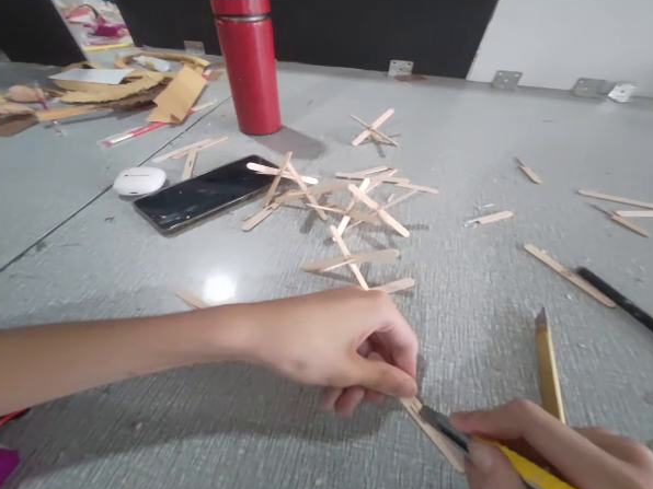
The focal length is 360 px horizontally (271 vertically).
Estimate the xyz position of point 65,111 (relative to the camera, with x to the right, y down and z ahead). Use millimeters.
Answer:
(-409, -272, 516)

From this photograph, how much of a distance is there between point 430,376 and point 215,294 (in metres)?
0.184

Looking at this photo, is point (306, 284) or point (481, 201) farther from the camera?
point (481, 201)

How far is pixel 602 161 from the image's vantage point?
1.557 feet

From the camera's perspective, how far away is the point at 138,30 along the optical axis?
2.308 feet

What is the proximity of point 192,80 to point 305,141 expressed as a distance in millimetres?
293

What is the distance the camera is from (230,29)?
35.1cm

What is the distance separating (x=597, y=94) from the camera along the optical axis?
0.647 meters

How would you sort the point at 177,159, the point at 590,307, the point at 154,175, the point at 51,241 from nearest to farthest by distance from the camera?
the point at 590,307, the point at 51,241, the point at 154,175, the point at 177,159

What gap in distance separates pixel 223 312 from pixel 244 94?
38.6cm

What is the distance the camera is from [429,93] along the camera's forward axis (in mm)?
630

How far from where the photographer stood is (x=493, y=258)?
35.3cm

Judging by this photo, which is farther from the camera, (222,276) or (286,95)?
(286,95)

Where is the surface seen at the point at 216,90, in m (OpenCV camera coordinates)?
(-0.204, -0.373, 0.597)

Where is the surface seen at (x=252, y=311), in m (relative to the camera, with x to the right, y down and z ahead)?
(-0.043, 0.050, 0.221)

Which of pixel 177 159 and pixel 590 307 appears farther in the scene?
pixel 177 159

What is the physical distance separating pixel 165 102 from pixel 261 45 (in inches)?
9.01

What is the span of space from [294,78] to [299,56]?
105mm

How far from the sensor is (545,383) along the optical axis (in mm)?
273

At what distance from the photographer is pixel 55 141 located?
1.561 ft

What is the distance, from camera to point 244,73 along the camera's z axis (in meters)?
0.407

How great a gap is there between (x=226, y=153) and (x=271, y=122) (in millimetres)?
96

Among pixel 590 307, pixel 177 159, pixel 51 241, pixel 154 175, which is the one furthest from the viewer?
pixel 177 159
